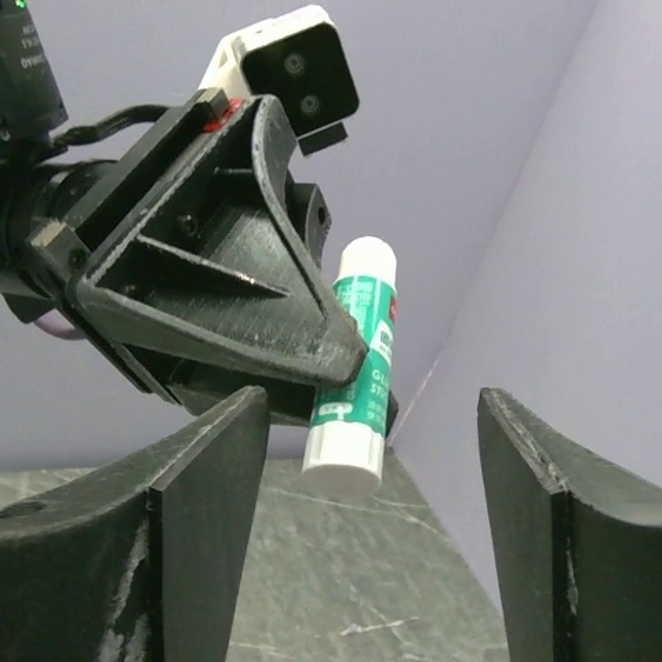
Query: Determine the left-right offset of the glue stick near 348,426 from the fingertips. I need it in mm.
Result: Roughly 6 millimetres left for the glue stick near 348,426.
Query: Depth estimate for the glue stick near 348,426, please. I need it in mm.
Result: Roughly 146 millimetres from the viewpoint.
